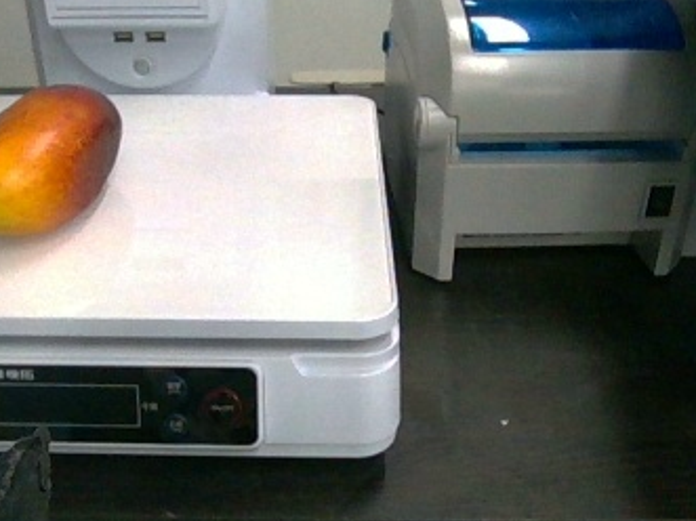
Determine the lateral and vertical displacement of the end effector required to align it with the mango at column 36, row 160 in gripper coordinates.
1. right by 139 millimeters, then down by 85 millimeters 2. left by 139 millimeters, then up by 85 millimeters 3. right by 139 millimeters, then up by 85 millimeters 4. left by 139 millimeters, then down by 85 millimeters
4.
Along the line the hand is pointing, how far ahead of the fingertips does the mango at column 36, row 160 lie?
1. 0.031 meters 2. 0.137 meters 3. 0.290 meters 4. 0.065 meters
3.
